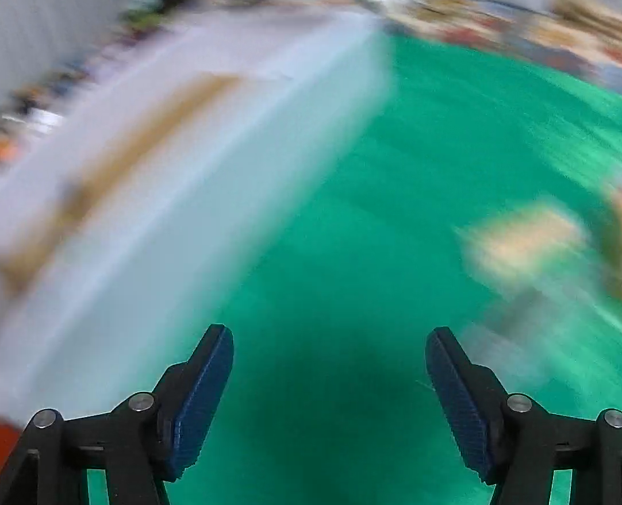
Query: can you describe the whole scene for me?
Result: Two black gripper fingers with dark blue pads reach in from the bottom over a bright green surface. A long whitish structure with a tan strip runs along the left, and a blurry pale tan object sits on the green at the right. Cluttered, multicoloured items are smeared by blur along the top and upper left.
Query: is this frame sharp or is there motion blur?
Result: The background is heavily motion-blurred, while the gripper fingers look fairly sharp.
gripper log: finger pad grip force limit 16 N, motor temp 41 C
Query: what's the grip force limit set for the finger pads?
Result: The finger pad grip force limit is 16 N.
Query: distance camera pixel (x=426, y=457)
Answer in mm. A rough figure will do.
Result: 169 millimeters
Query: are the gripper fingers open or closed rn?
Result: The gripper fingers are open, with a clear gap between them.
